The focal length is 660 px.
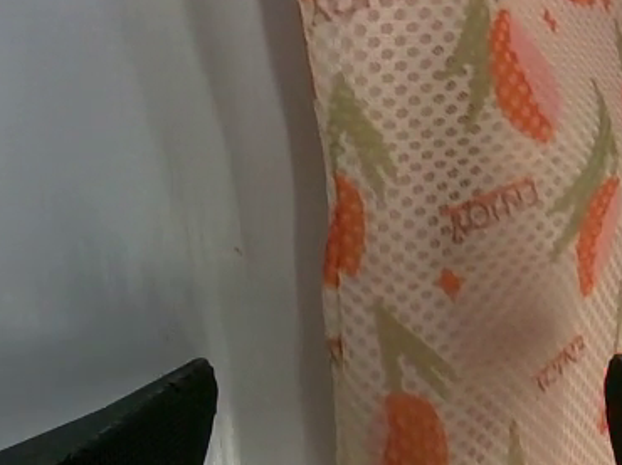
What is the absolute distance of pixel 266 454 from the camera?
0.549 ft

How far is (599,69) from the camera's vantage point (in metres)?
0.165

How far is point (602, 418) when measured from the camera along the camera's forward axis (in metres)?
0.166

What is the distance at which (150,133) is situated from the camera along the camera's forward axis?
0.498ft

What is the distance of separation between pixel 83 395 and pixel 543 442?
0.105 meters

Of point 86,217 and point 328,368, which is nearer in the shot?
point 86,217

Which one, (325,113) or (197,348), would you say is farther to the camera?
(197,348)

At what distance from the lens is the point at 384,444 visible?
0.451 feet

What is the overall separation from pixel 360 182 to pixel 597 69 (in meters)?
0.077

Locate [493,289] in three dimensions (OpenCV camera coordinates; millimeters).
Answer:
(40, 12, 140)

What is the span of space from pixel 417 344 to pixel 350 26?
0.065m

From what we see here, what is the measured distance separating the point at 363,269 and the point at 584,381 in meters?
0.069

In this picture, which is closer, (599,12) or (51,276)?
(51,276)

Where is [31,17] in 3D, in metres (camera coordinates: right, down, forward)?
(-0.053, -0.041, 0.140)

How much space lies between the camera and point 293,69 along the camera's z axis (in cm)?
16.8

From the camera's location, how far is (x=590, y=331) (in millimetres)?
157

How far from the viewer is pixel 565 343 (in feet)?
0.496

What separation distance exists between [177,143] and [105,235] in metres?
0.026

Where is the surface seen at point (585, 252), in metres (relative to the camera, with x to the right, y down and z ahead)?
(0.065, 0.005, 0.149)

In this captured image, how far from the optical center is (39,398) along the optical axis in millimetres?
142

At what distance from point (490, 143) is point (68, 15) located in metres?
0.088
